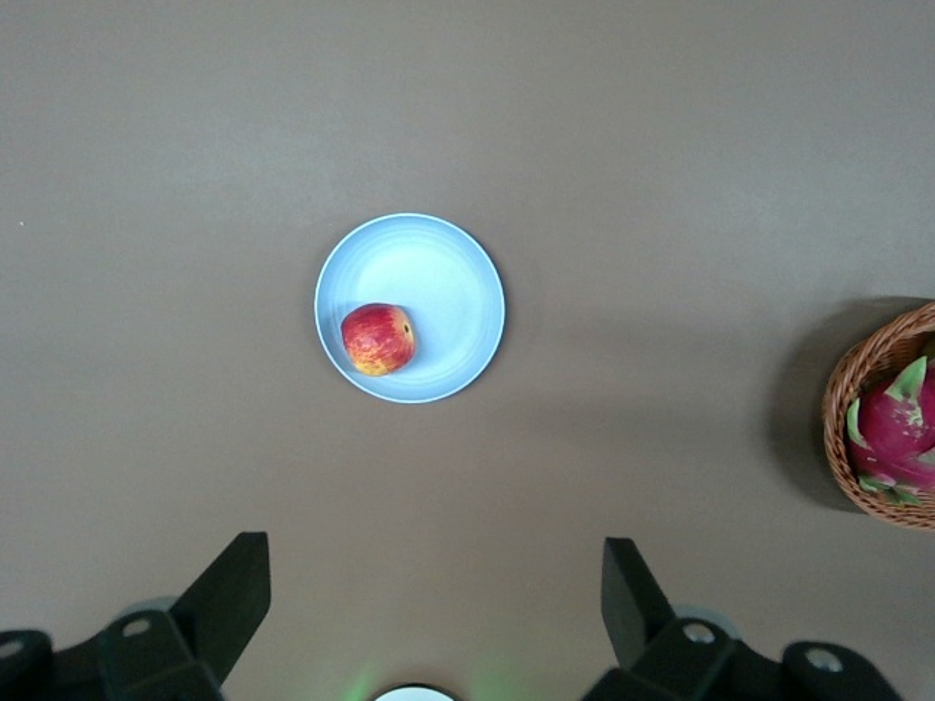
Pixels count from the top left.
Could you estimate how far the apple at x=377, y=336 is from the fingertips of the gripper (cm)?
40.4 cm.
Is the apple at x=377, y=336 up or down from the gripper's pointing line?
Up.
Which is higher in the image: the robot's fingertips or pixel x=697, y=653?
The robot's fingertips.
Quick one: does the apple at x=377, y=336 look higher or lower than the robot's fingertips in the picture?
Higher.
